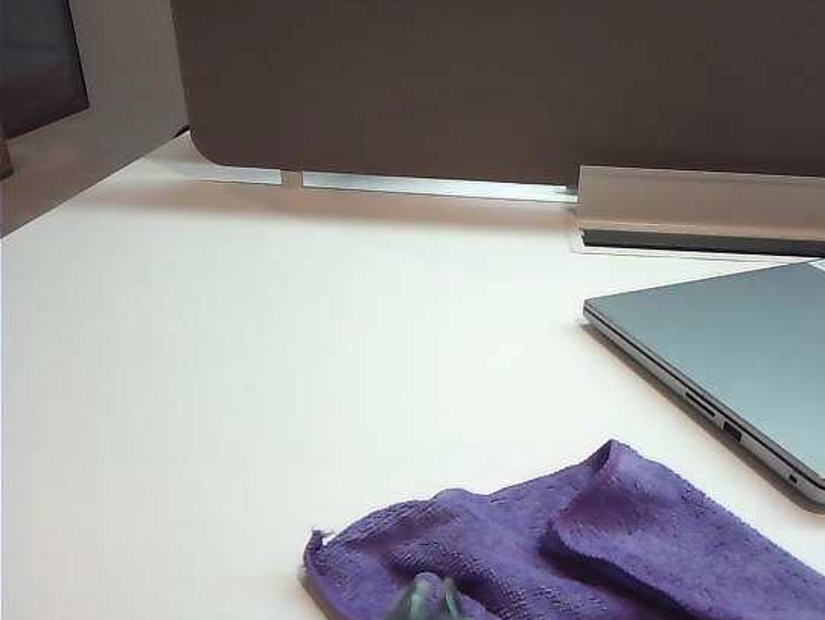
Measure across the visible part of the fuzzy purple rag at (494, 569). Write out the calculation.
True size ≈ 21.6 cm
Opposite edges: (308, 569), (813, 569)
Apparent size = 813 − 308 = 505 px
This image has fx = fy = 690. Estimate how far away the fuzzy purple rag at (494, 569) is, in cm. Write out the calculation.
Depth = focal length × true size / apparent size = 690 × 21.6 / 505 = 29.5 cm
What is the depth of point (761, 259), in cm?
66.9
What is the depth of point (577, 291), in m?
0.57
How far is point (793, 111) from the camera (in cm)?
71.9
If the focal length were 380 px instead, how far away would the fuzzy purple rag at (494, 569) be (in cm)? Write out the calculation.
Depth = focal length × true size / apparent size = 380 × 21.6 / 505 = 16.3 cm
